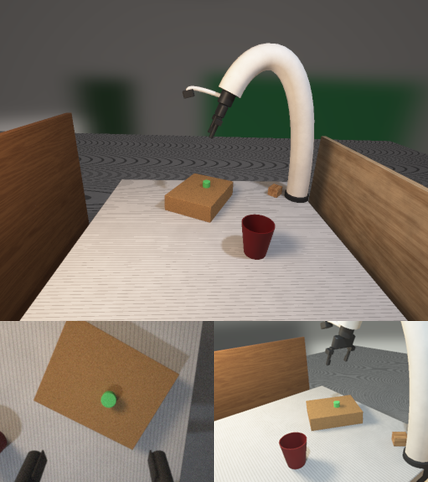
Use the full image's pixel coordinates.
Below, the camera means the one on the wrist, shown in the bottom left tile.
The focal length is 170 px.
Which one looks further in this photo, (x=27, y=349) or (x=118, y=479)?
(x=118, y=479)

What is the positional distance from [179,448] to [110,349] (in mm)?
273

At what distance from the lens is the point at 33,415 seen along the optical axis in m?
0.397

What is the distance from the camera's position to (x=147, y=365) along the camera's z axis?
0.299 meters

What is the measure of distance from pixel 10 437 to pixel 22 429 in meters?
0.037

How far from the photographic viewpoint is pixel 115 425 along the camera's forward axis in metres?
0.327

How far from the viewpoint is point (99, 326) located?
34.4 centimetres

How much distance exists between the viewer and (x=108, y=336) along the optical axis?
293 mm

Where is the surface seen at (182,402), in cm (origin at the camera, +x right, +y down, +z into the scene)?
(16.5, 0.2, 36.4)

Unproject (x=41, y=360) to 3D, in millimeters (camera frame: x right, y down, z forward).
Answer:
(-137, -87, 368)

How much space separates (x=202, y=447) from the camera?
1321 mm

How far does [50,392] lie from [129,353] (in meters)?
0.161

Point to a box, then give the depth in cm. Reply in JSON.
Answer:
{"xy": [98, 372], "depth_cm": 30.8}

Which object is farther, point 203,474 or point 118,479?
point 203,474

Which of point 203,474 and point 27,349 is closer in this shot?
point 27,349

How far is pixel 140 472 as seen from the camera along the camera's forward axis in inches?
16.11

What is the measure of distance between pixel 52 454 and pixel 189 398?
34.1cm

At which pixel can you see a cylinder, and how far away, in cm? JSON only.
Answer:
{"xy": [109, 399], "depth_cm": 29.5}
